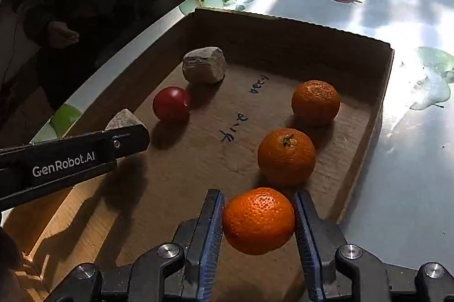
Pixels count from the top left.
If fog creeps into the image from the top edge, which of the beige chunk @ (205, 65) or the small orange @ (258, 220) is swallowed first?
The beige chunk
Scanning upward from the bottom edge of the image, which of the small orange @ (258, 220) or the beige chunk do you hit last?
The beige chunk
